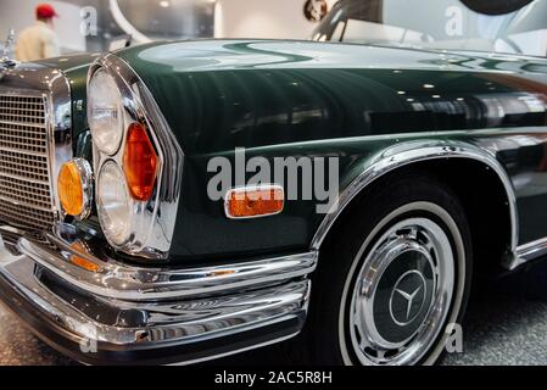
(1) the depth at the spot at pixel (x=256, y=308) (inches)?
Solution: That's 72.4 in.
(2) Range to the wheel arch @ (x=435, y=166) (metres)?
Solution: It's 2.194 m away.
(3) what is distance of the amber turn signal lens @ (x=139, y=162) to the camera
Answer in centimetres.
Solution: Its depth is about 175.8 cm.
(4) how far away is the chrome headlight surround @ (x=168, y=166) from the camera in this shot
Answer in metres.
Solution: About 1.729 m from the camera.
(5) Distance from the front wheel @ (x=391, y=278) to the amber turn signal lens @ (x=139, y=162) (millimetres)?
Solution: Around 769 mm.
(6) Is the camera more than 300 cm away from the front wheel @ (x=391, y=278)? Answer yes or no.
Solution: no
